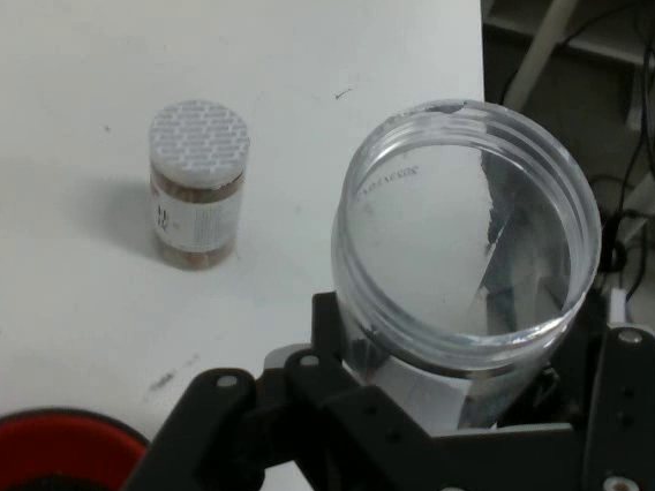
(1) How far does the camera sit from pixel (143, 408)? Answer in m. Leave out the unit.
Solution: 0.463
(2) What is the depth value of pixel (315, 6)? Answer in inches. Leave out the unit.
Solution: 28.6
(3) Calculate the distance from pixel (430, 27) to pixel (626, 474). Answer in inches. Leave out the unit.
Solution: 27.5
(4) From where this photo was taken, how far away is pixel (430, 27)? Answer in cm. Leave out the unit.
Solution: 74.3
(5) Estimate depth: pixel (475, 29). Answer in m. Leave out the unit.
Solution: 0.756
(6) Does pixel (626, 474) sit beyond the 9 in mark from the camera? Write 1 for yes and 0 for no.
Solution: 0
